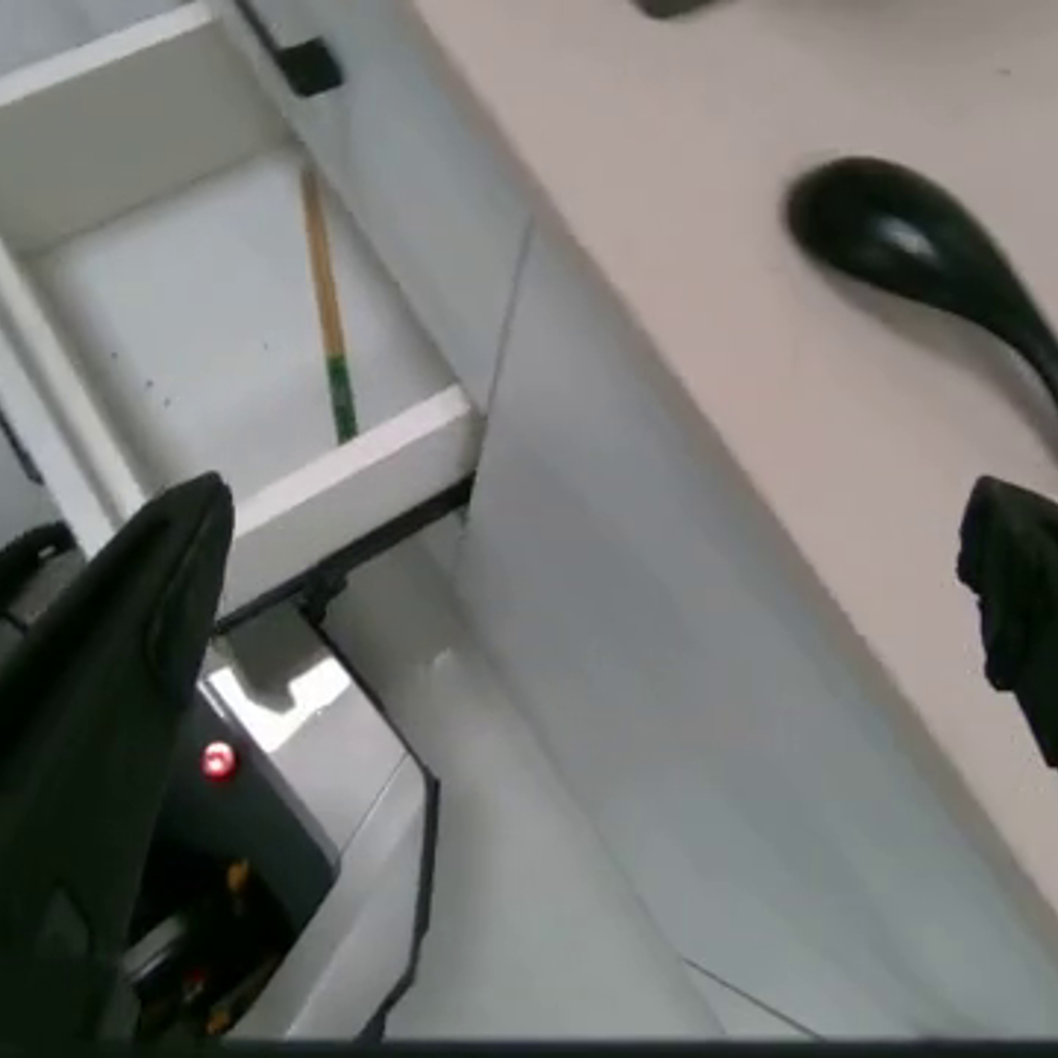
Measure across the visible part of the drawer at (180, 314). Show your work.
Physical size ≈ 34.4 cm
Opposite edges: (33, 67), (325, 557)
Size in pixels = √((325 - 33)² + (557 - 67)²) = 570 px
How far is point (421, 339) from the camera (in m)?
0.687
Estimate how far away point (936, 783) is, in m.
0.248
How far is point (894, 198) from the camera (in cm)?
25.6
